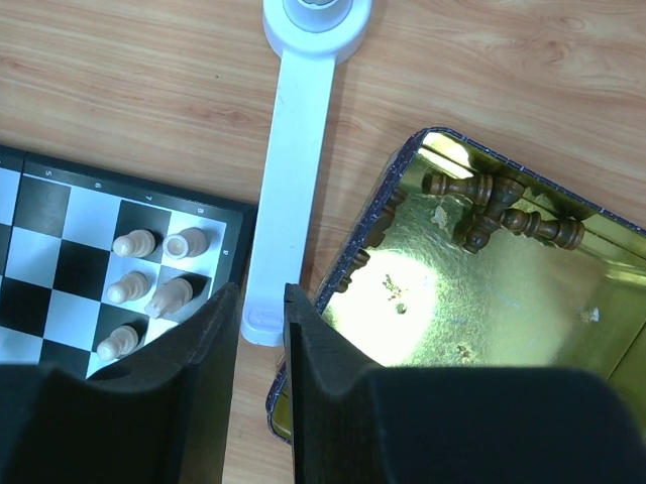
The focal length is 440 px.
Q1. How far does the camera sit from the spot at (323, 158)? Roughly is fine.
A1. 26 cm

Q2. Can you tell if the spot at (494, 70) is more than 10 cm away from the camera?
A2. yes

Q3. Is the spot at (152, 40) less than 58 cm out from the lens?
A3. yes

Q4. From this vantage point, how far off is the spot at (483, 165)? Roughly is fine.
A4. 23 cm

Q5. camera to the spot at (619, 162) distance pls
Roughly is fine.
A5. 26 cm

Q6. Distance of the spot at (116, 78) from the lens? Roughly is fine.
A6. 25 cm

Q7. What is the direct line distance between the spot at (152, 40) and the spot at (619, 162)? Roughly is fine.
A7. 28 cm

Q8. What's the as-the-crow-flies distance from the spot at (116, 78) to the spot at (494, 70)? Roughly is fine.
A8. 22 cm

